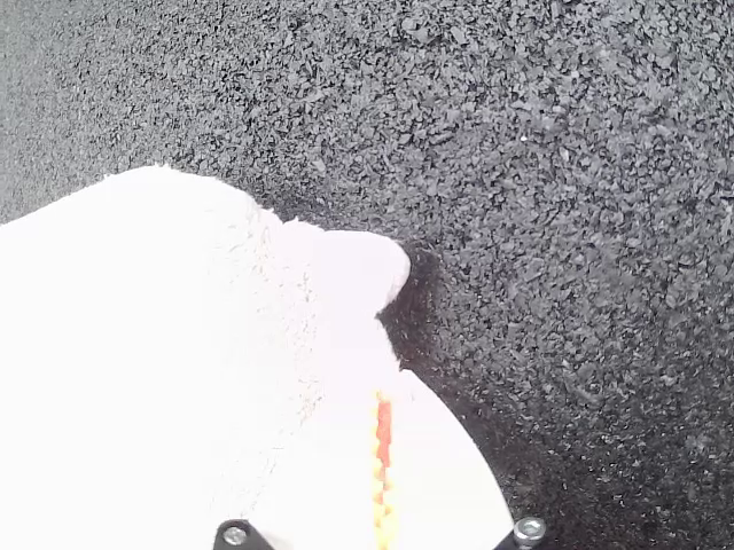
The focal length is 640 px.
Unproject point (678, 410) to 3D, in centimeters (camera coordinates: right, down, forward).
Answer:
(4.7, 1.9, 8.6)

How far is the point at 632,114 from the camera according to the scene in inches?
3.37

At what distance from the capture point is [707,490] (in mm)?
83

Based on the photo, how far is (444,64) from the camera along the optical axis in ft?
0.33

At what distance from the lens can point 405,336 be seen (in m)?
0.11

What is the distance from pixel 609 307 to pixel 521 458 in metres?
0.03

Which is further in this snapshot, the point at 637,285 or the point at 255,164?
the point at 255,164

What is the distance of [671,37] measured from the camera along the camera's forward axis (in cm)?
8.0

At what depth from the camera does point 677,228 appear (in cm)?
8.4

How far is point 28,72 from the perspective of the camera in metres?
0.18

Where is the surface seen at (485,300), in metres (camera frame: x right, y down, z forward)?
(0.018, 0.002, 0.102)

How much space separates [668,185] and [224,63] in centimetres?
9.5

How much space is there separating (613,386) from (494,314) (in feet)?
0.07

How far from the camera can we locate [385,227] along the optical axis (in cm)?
11.0

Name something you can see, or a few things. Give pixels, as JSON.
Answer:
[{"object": "towel", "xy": [138, 344]}]

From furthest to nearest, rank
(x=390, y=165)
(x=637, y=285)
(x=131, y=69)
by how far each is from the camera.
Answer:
(x=131, y=69), (x=390, y=165), (x=637, y=285)

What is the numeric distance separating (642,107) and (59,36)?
0.18 metres

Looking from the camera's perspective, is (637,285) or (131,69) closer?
(637,285)
